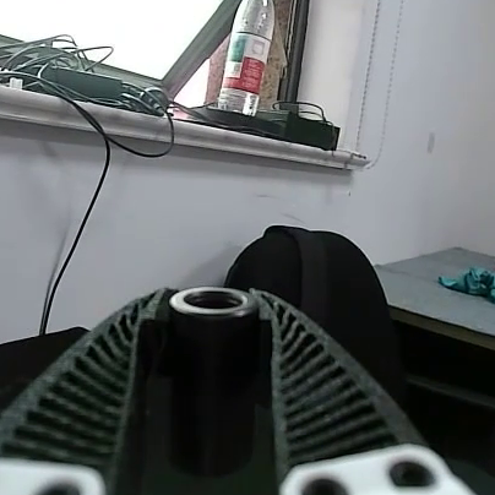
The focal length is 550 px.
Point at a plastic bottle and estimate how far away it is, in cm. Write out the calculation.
Position in the image: (255, 16)
Edges: (230, 38), (268, 46)
Size in pixels = √((268 − 230)² + (46 − 38)²) = 39 px
Actual size ≈ 5.8 cm
Distance = focal length × actual size ÷ size in pixels = 550 × 5.8 ÷ 39 = 81.8 cm
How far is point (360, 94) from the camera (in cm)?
119.6
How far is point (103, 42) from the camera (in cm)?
101.3
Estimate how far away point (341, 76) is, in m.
1.130
